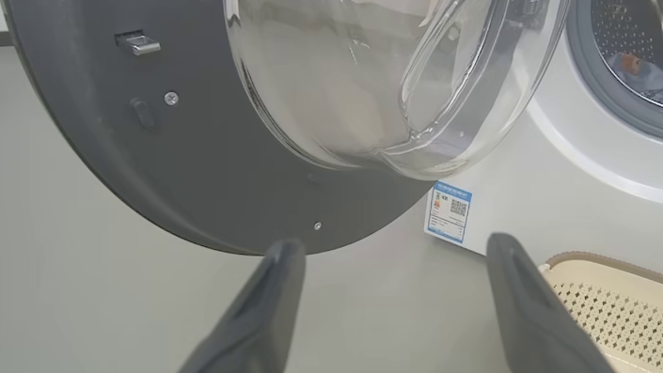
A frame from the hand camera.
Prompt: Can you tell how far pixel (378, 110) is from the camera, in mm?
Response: 287 mm.

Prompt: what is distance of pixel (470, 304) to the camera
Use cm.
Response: 67 cm.

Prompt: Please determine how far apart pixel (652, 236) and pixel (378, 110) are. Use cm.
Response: 47 cm.

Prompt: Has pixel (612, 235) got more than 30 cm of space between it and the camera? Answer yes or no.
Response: Yes.

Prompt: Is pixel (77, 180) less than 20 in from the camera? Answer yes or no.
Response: No.

